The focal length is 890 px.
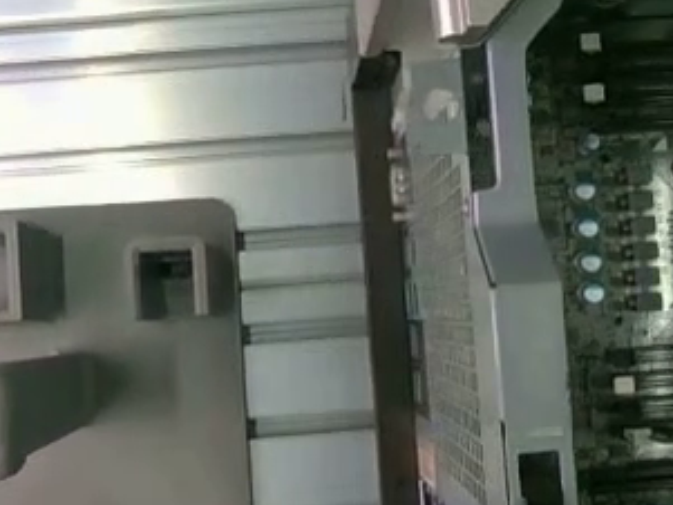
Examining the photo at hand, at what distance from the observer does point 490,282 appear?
8.28 inches

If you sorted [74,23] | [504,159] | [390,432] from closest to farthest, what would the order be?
1. [504,159]
2. [390,432]
3. [74,23]

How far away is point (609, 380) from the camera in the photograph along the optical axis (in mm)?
356

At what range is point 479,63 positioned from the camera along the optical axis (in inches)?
9.01

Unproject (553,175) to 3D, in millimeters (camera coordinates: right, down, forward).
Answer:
(88, -31, 365)

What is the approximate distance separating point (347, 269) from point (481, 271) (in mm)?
163

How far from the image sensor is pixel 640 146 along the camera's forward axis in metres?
0.368

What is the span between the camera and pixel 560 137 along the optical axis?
36.6 cm

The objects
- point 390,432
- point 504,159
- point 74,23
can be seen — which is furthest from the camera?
point 74,23

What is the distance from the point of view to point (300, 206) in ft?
1.237

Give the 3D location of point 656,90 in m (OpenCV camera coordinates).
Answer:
(0.131, -0.066, 0.368)

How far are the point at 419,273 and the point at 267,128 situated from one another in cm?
10.3

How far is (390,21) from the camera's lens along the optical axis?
28.9cm

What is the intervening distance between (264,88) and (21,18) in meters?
0.109

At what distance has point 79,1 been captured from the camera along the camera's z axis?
14.93 inches

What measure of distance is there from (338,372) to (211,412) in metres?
0.056

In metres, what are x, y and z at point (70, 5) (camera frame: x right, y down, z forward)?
(-0.114, -0.106, 0.379)

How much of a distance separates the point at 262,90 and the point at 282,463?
15.8 centimetres

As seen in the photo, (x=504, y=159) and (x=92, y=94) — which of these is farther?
(x=92, y=94)

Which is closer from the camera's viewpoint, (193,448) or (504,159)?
(504,159)

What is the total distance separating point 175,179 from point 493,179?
0.184 m

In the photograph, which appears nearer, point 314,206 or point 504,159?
point 504,159

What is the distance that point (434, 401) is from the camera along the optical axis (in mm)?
305
